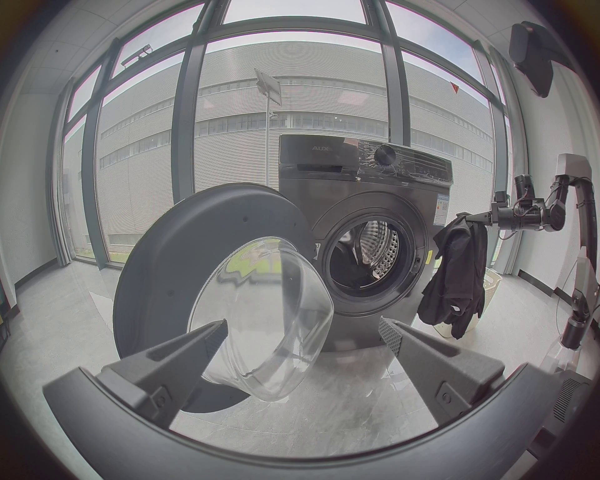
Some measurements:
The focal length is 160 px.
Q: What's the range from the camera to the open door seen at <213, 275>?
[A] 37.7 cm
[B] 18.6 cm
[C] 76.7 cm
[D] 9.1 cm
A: [B]
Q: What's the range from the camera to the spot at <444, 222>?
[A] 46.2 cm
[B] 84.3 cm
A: [A]
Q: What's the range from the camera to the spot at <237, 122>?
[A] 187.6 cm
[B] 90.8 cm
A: [B]
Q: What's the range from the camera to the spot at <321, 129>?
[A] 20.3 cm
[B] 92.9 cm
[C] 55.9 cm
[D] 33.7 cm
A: [B]
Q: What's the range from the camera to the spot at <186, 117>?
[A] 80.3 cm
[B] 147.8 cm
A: [A]
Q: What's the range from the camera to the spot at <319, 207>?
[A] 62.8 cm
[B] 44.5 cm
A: [B]
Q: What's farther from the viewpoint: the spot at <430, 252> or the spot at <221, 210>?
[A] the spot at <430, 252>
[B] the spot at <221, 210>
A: [A]
